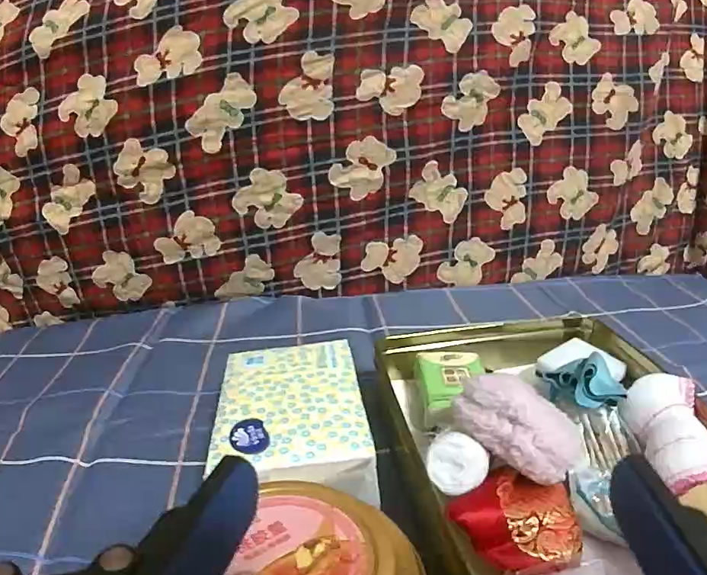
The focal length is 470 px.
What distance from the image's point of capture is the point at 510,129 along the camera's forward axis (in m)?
0.522

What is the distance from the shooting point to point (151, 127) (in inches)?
17.56

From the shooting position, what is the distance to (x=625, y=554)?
18.6cm

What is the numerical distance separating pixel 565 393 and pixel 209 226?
1.321ft

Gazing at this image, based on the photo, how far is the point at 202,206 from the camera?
0.493 meters

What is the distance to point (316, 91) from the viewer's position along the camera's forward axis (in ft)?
1.524

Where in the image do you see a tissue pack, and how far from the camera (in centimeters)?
(293, 413), 25.8 centimeters

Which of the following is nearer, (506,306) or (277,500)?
(277,500)

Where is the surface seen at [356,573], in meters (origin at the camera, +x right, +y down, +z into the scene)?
(-0.003, 0.110, 0.157)

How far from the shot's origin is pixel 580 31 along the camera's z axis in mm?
477

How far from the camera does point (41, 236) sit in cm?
46.7

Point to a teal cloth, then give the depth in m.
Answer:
(587, 383), 0.253 m

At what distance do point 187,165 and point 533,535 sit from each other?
463mm

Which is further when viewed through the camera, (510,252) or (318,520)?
(510,252)

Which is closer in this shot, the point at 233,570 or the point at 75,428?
the point at 233,570

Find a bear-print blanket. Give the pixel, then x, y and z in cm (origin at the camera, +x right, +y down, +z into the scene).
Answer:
[293,40], at (-7.1, -25.6, 43.5)

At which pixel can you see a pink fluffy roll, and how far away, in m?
(514, 425), 0.201 m

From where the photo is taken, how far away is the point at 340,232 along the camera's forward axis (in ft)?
1.766

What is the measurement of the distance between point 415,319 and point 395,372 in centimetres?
15.3

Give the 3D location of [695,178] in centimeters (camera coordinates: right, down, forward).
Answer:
(51.4, -18.5, 56.3)

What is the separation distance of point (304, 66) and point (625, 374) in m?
0.424
